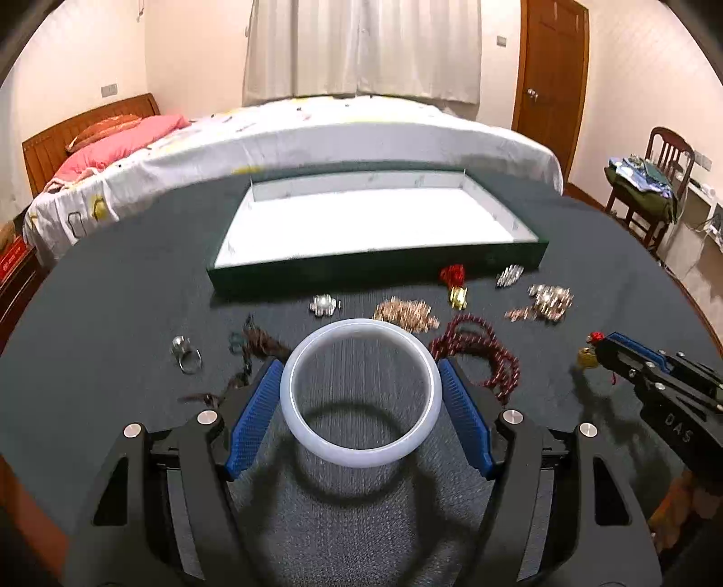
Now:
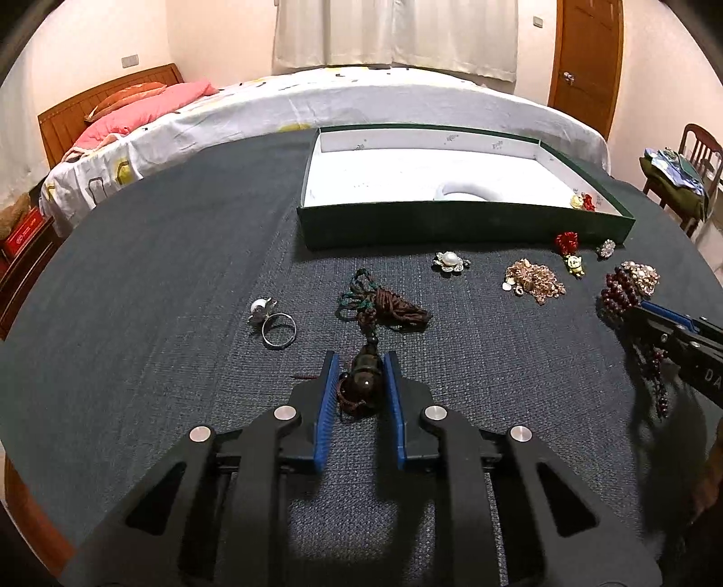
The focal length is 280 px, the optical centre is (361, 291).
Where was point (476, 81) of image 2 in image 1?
[438, 106]
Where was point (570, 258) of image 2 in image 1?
[453, 292]
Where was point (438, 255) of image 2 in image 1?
[315, 300]
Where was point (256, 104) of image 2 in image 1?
[213, 148]
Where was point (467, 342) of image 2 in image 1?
[320, 372]
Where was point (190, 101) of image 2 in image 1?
[162, 135]
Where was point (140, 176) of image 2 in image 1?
[114, 214]
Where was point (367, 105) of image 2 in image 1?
[312, 146]
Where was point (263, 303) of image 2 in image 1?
[179, 341]
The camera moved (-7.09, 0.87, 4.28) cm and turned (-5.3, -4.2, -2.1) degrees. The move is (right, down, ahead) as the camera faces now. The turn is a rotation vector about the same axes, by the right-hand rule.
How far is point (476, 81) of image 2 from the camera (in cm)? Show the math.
In image 1: (438, 106)
Lens distortion: too large to triangulate
Depth by eye ≈ 143.1 cm
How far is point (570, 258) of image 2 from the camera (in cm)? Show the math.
In image 1: (453, 292)
Lens distortion: too large to triangulate
Depth by eye ≈ 17.5 cm
